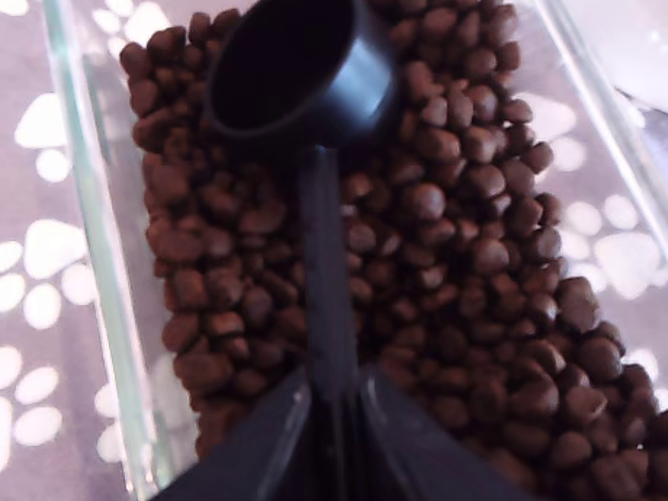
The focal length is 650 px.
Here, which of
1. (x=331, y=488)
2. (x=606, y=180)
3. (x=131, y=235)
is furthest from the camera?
(x=606, y=180)

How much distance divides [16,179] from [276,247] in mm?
91

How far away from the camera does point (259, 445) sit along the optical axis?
97 millimetres

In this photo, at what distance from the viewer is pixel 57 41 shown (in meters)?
0.21

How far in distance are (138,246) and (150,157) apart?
0.04 m

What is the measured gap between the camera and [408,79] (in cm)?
16.2

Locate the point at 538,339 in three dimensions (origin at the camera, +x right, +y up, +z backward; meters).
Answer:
(0.046, -0.020, -0.151)

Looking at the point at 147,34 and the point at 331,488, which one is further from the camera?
the point at 147,34

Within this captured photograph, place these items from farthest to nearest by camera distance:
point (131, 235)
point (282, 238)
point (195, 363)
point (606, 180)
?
point (606, 180) → point (131, 235) → point (282, 238) → point (195, 363)

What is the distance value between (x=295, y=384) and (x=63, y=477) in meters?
0.08

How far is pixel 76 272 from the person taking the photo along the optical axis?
186 mm

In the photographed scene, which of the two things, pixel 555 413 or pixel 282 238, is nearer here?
pixel 555 413

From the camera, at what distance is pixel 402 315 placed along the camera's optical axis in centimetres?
16.0

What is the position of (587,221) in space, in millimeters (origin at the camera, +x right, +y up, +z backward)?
(79, 9, -208)

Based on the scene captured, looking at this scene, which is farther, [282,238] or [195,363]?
[282,238]

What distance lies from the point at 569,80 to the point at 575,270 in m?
0.07

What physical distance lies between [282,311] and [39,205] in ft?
0.29

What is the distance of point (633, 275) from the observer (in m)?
0.20

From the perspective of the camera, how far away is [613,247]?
0.676 feet

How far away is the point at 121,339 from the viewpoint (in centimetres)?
18.0

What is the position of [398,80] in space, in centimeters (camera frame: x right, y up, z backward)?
(1.5, 4.0, -15.6)

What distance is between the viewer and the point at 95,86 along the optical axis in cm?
20.6

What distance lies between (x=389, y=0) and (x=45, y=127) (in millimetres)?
112
